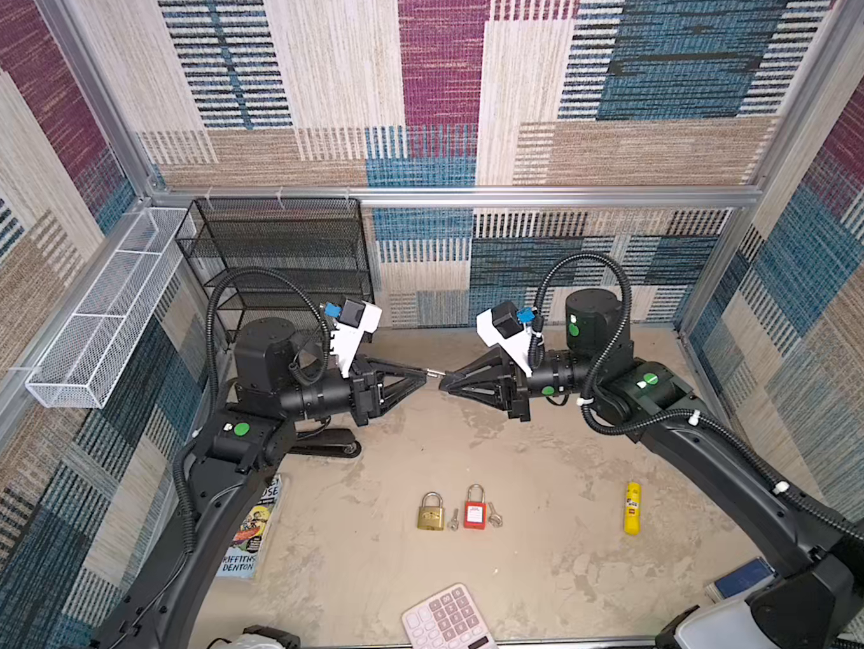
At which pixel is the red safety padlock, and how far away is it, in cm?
(474, 508), 90.5 cm
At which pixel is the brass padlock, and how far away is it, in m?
(430, 517), 0.902 m
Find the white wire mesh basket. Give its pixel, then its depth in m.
(133, 279), 0.855 m
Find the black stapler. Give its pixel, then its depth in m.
(352, 448), 1.001 m
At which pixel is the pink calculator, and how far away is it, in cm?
(454, 648), 75.7 cm
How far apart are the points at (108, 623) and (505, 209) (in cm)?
94.7
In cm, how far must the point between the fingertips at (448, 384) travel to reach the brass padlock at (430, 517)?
36.9
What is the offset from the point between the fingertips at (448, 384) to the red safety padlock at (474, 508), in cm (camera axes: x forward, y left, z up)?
27.1, -5.6, -23.6
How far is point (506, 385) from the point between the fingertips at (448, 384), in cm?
8.2
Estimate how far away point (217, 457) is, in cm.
47.9
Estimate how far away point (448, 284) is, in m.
1.175
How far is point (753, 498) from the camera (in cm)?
45.3
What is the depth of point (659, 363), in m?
0.547
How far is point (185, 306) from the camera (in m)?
1.106
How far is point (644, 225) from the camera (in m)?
1.071
